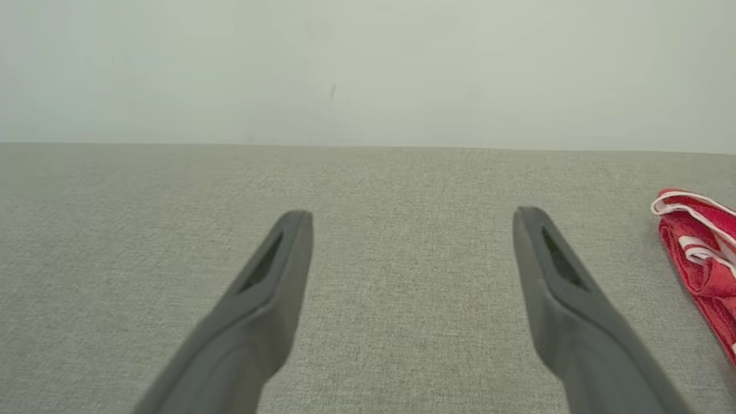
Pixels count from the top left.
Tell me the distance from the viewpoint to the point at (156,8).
about 25.4 in
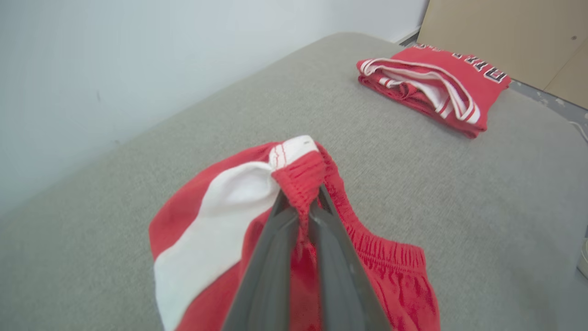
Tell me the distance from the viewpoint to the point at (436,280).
about 7.1 in
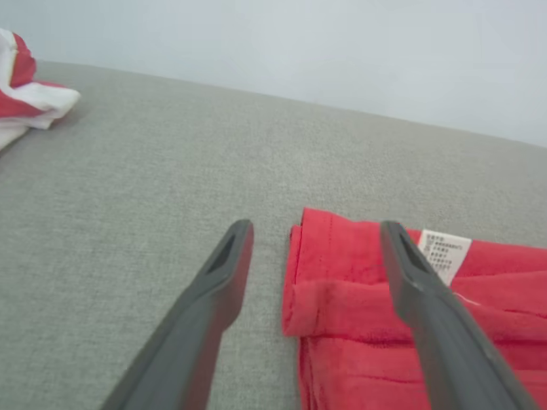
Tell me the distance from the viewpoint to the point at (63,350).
about 5.6 in
